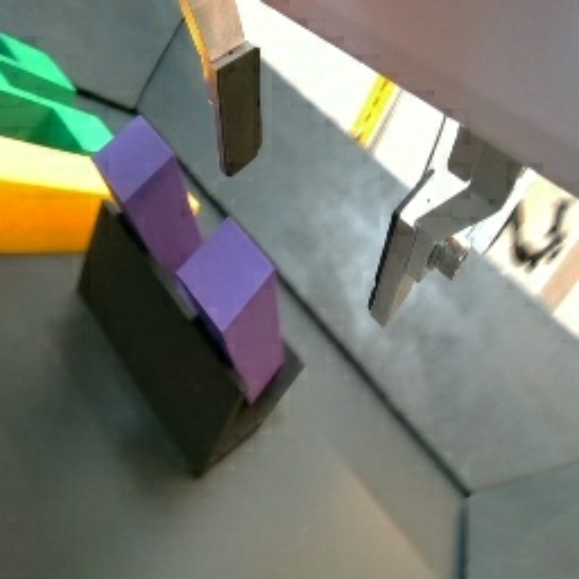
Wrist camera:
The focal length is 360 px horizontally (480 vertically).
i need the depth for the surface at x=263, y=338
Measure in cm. 18.1 cm
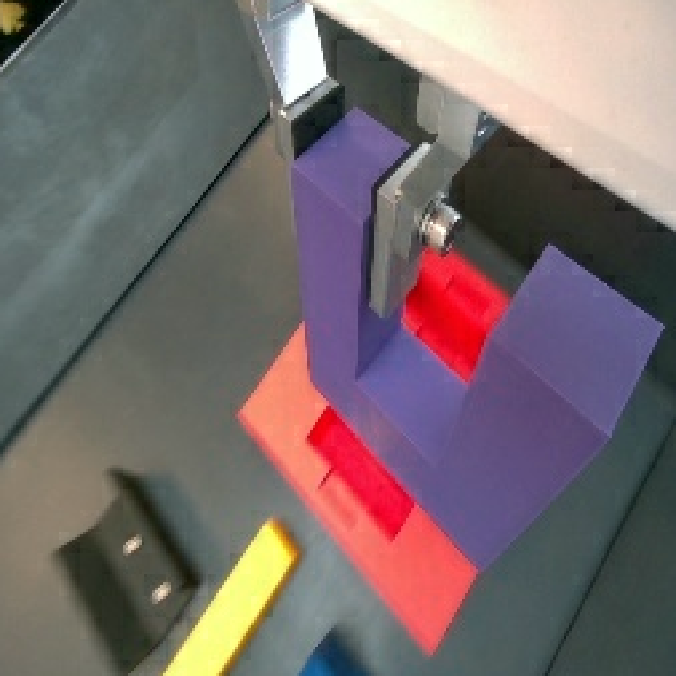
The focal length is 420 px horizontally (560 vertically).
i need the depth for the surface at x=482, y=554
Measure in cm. 15.8 cm
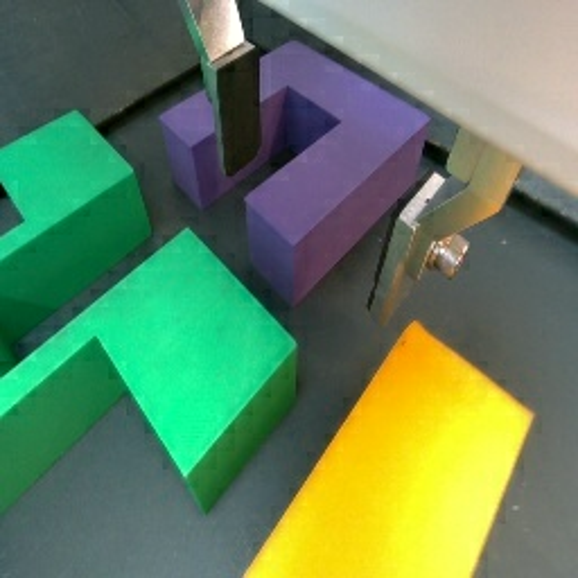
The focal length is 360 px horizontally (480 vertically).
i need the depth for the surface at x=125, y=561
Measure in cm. 11.1 cm
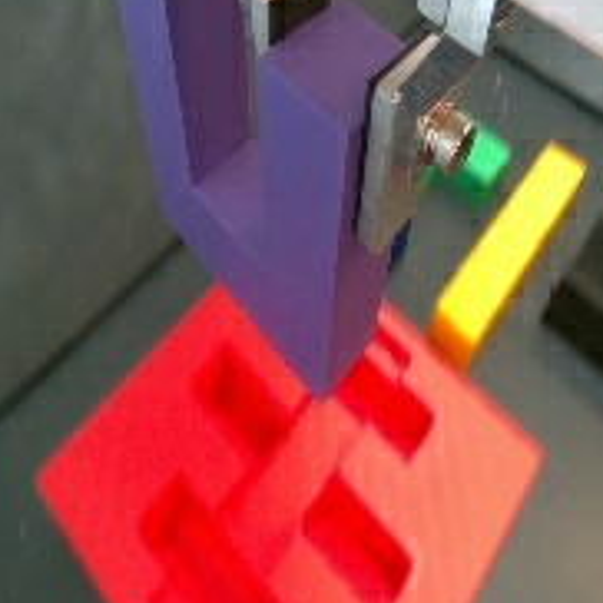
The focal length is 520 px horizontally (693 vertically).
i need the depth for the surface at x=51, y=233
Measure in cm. 41.0 cm
